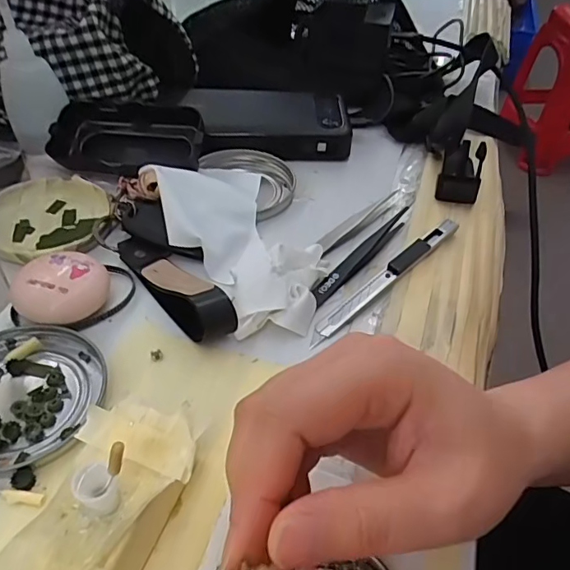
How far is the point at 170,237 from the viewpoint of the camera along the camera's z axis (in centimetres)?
31.3

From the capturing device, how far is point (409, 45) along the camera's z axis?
1.685 feet

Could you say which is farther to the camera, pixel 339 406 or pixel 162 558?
pixel 162 558

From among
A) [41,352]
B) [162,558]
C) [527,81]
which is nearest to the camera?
[162,558]

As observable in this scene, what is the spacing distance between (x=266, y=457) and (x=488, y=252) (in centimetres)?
25.3

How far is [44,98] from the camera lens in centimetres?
37.8

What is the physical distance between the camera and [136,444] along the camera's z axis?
19.8 centimetres

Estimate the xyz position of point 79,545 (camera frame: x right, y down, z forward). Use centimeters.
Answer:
(-7.1, 9.0, 17.4)

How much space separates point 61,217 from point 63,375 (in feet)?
0.438

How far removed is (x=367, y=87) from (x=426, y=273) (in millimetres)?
232

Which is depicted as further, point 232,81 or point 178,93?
point 232,81

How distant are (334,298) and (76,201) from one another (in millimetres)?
193

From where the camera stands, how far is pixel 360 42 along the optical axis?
49.0 cm

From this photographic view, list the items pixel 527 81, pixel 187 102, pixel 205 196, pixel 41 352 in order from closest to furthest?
pixel 41 352
pixel 205 196
pixel 187 102
pixel 527 81

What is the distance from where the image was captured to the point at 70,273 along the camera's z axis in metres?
0.279

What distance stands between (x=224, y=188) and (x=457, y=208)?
0.540 feet

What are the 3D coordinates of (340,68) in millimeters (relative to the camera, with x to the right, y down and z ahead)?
(55, -208, 499)

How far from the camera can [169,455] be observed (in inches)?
7.72

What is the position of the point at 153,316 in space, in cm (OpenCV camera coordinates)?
(-7.4, 1.8, 29.1)

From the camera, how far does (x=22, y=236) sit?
0.333 metres

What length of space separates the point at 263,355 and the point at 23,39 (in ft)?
0.898

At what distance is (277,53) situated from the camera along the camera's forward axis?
1.635 feet

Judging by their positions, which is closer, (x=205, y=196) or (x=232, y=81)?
(x=205, y=196)
